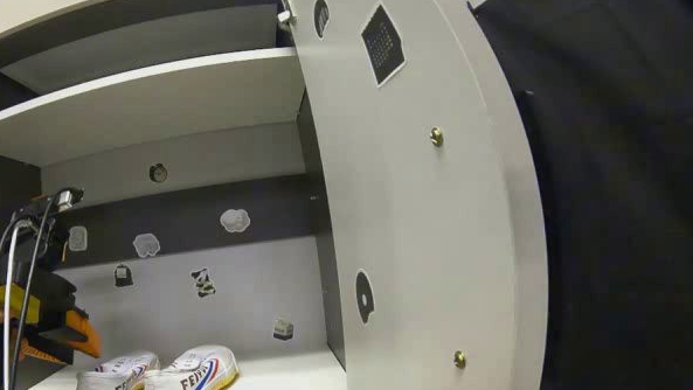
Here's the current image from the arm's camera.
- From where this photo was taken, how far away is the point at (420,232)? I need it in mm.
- 181 mm
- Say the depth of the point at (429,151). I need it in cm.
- 16.2 cm
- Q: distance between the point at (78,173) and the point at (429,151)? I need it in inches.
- 26.0 in
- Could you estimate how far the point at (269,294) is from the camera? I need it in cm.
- 61.2 cm
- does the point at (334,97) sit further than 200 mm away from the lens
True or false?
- true
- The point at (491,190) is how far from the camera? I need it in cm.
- 12.2 cm
